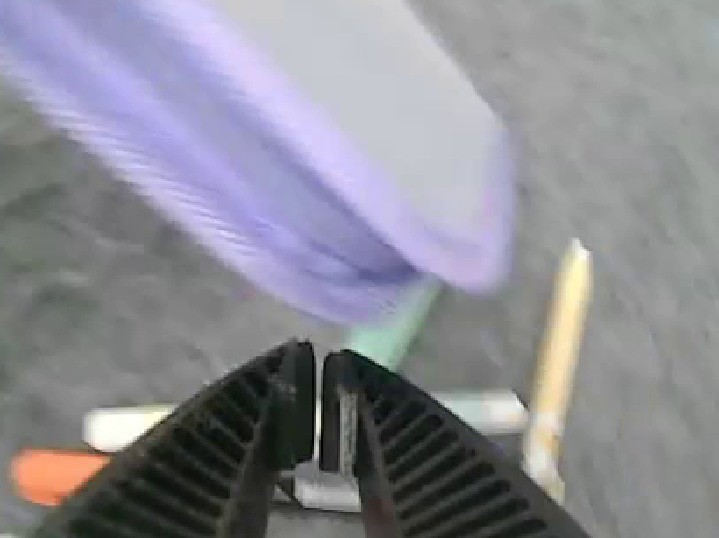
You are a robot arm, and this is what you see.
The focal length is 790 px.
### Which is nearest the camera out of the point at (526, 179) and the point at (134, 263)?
the point at (134, 263)

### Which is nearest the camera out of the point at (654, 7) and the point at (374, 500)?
the point at (374, 500)

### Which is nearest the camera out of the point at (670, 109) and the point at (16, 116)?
the point at (16, 116)

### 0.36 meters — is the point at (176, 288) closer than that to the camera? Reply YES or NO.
YES

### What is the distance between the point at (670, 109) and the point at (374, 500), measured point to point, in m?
about 0.289 meters

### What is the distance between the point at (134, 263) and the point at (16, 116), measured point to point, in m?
about 0.061 meters

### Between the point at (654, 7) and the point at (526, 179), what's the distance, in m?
about 0.113 meters

